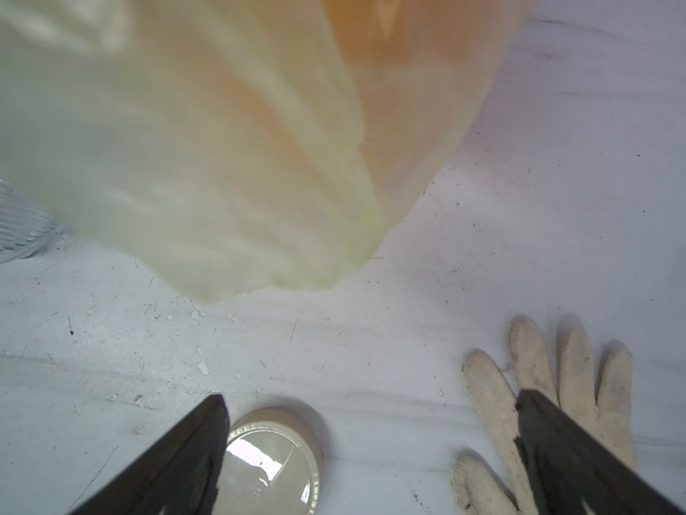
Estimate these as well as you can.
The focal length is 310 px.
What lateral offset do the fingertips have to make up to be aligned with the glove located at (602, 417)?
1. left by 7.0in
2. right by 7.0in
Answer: 2. right by 7.0in
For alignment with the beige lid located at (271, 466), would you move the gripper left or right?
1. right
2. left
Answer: 2. left
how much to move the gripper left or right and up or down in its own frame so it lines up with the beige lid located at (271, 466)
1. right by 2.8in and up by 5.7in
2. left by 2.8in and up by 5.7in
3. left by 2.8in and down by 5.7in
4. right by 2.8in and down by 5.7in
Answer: 3. left by 2.8in and down by 5.7in
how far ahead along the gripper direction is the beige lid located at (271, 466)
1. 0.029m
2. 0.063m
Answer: 2. 0.063m
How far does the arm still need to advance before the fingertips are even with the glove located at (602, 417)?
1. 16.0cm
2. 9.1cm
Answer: 2. 9.1cm
